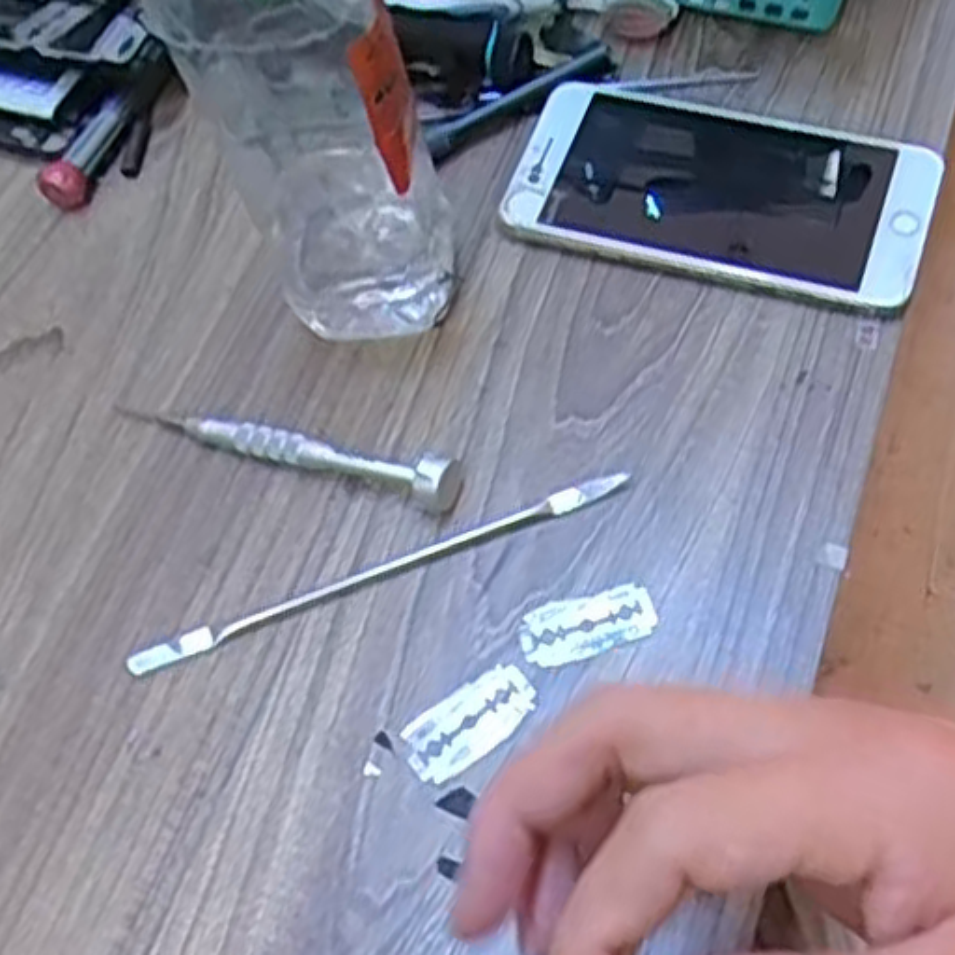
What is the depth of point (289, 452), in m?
0.408
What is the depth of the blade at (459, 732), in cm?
36.9
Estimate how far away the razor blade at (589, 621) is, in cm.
38.3
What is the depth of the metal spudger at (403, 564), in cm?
39.4
